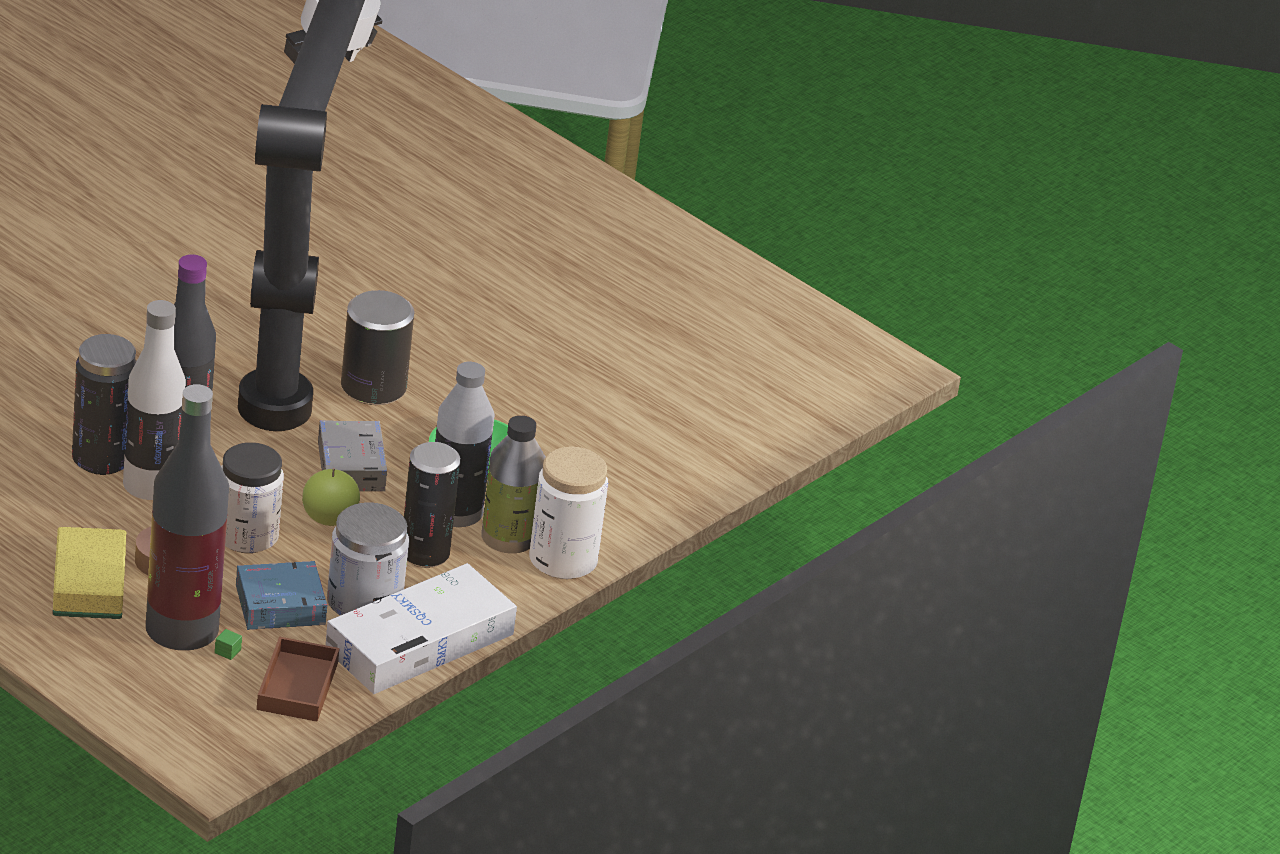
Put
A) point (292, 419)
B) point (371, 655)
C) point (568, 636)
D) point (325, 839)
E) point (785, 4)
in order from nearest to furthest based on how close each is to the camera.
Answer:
point (371, 655) < point (292, 419) < point (325, 839) < point (568, 636) < point (785, 4)

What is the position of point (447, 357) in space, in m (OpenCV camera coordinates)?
(-0.218, -0.079, 5.079)

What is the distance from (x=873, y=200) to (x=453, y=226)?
156.2 centimetres

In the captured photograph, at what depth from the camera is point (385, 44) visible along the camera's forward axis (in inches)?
220.44

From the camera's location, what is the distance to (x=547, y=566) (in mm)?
4768

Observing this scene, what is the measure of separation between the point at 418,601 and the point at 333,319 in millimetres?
560

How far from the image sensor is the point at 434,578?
4.693 metres

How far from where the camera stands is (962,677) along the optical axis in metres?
4.903

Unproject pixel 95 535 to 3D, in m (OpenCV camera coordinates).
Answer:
(-0.570, 0.114, 4.697)

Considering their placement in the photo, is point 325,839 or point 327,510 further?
point 325,839

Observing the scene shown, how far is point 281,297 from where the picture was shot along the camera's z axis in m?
4.833

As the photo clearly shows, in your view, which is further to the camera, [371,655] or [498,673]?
[498,673]

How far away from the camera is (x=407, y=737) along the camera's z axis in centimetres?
563.6

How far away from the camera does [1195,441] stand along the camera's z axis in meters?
6.337

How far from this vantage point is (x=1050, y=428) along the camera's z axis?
4.779m

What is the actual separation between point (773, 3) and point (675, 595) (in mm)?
1545

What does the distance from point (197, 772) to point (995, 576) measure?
92.4 centimetres
